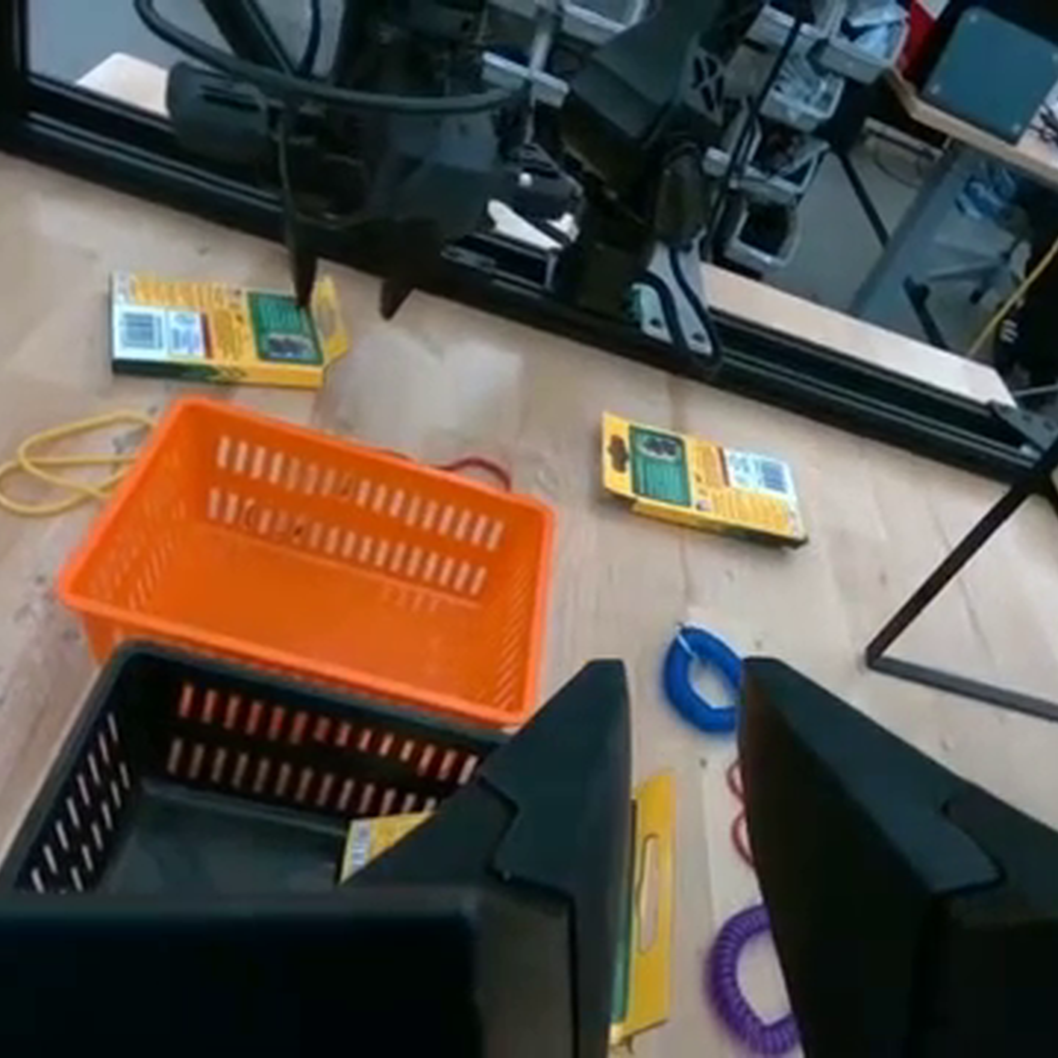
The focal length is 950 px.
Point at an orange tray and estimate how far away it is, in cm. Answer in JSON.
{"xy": [292, 553], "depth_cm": 39.9}
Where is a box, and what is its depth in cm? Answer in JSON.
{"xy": [703, 486], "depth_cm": 52.8}
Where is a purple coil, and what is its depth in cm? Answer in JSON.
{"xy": [736, 1009], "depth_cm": 32.2}
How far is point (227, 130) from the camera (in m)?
0.391
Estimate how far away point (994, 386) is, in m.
0.794
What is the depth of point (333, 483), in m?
0.385
